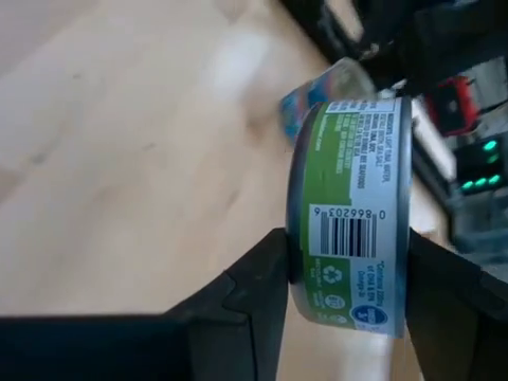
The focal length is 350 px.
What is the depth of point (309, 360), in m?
0.360
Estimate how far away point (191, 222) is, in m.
0.295
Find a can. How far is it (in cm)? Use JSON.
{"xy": [350, 165], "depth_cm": 9.6}
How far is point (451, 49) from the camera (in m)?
0.200
